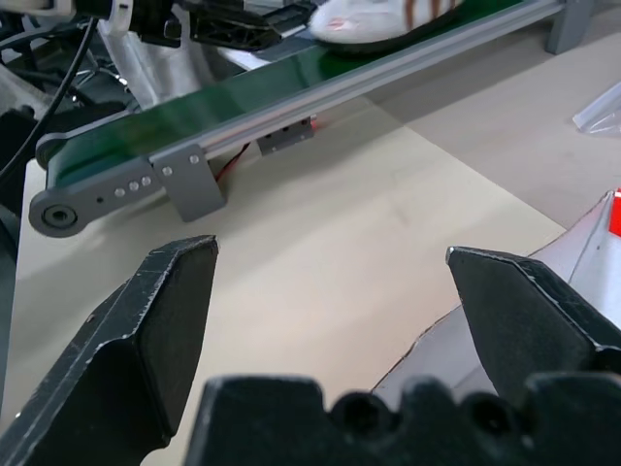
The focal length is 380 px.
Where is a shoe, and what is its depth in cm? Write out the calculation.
Location: (350, 26)
Endpoints: (309, 27), (438, 27)
Size in pixels = 438 − 309 = 129 px
True size ≈ 12.9 cm
Distance from the camera = focal length × true size ÷ size in pixels = 380 × 12.9 ÷ 129 = 38.0 cm
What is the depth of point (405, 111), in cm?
40.8
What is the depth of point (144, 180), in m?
0.301
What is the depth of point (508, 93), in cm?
39.1
